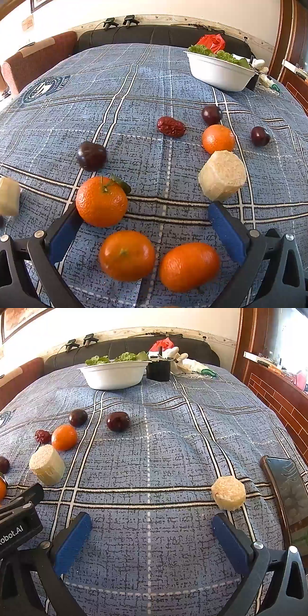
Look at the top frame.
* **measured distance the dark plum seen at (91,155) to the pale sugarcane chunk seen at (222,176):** 10.9 centimetres.
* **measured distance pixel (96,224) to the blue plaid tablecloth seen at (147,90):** 20.7 centimetres.
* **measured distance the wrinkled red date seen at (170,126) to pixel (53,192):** 13.6 centimetres.
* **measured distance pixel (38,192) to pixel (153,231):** 11.8 centimetres.
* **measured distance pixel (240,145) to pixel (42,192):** 22.9 centimetres.
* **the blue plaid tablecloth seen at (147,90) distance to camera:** 22.2 centimetres.
